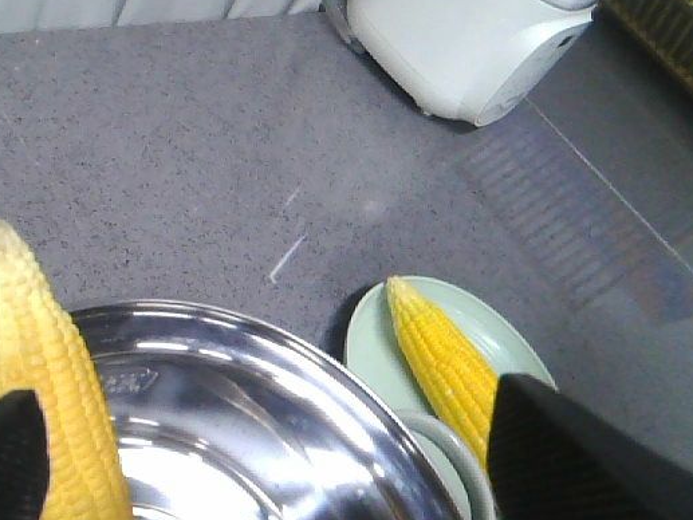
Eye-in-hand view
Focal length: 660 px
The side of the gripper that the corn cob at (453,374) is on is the right.
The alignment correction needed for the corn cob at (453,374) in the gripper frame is 12.9 centimeters right and 16.4 centimeters down.
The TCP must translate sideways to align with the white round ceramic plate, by 8.1 centimeters right.
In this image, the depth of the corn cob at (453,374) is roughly 44.6 centimeters.
